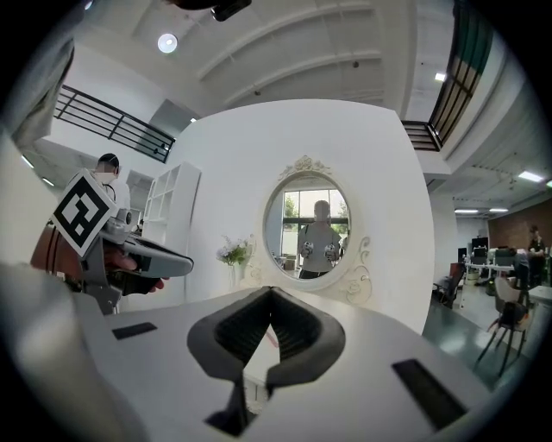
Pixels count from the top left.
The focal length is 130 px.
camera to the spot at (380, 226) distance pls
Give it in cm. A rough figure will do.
about 49 centimeters

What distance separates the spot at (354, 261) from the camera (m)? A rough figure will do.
about 0.51 meters

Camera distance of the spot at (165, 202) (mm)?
about 1157 millimeters

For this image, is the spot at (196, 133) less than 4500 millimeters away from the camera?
yes

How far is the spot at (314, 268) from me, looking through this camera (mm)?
about 617 millimeters

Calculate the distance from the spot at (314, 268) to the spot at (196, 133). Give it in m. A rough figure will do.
about 2.62 meters

